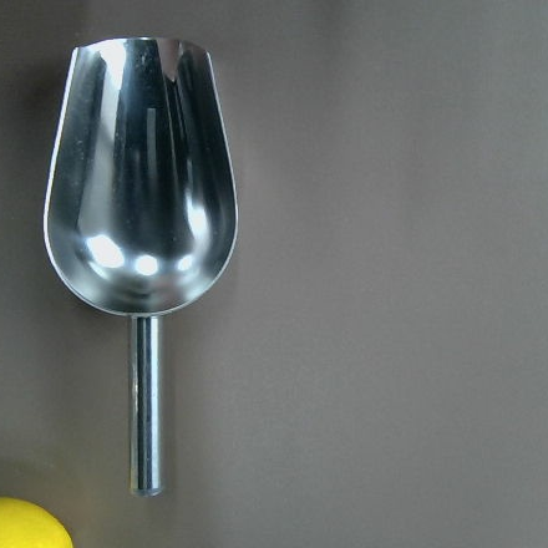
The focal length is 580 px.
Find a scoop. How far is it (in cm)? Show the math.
Location: (140, 202)
Edges: (140, 37), (140, 495)
Apparent size = 495 − 37 = 458 px
Actual size ≈ 24.3 cm
Distance = focal length × actual size ÷ apparent size = 580 × 24.3 ÷ 458 = 30.8 cm
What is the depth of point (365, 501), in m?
0.368
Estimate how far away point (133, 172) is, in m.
0.304
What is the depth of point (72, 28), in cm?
31.2
